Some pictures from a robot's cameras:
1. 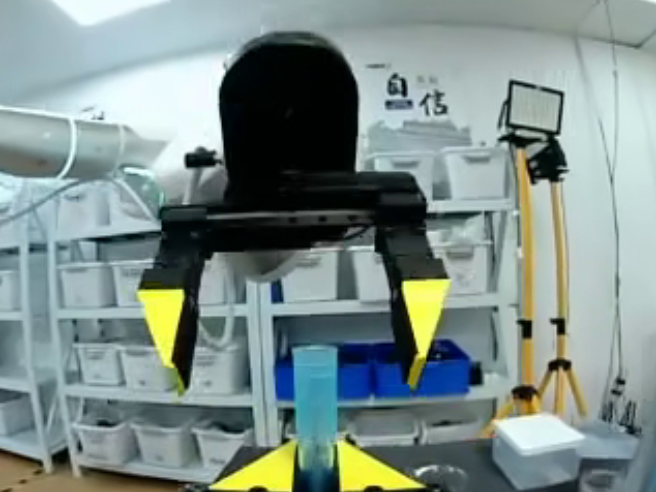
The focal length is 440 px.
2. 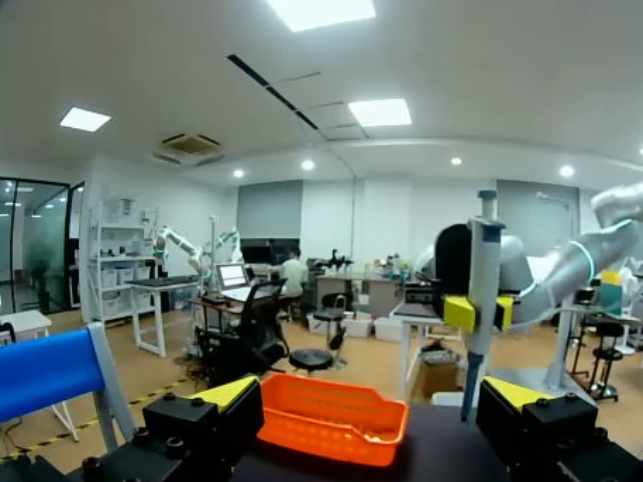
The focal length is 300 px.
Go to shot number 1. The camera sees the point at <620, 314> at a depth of 2.2 meters.
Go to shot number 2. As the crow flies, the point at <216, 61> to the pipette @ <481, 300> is 2.6 meters.
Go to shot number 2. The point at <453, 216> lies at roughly 4.8 meters from the camera.
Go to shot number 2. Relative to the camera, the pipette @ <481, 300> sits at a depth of 0.2 meters.
